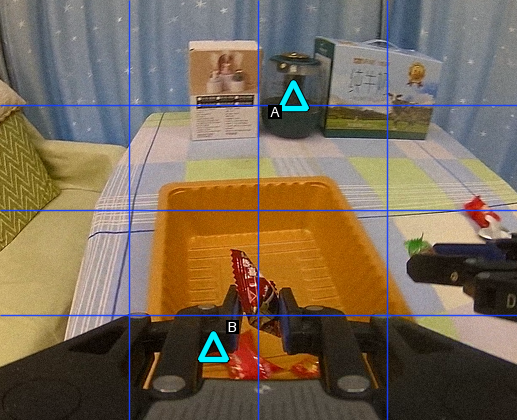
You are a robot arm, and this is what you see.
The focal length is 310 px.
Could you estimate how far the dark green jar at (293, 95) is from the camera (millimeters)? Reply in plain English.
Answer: Roughly 596 mm from the viewpoint.
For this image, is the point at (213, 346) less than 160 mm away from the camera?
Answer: Yep.
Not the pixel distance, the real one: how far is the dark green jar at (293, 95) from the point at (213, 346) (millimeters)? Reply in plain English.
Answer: Close to 576 mm.
